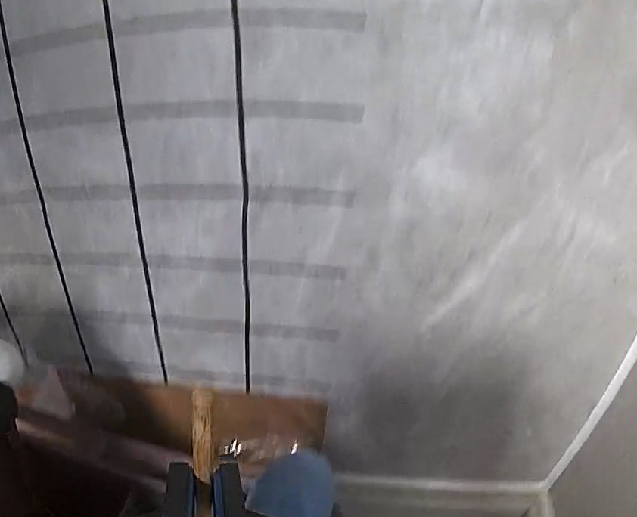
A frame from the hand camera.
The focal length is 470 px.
Are the camera and the point at <113, 316> separated by more than 8 centimetres? Yes or no? Answer: Yes.
Between the point at <341, 413> and the point at <561, 326>, what's the distance (centimeters)? Digits only. Answer: 11.3
Give me the range from the camera to the point at <405, 276>. (in centimeters) Digits only. Answer: 17.6
Give me the depth of the point at <572, 438>. (in centimeters) Digits only. Answer: 22.1
What is the depth value of the point at <250, 436> (centimeters)? Digits only. Answer: 22.1
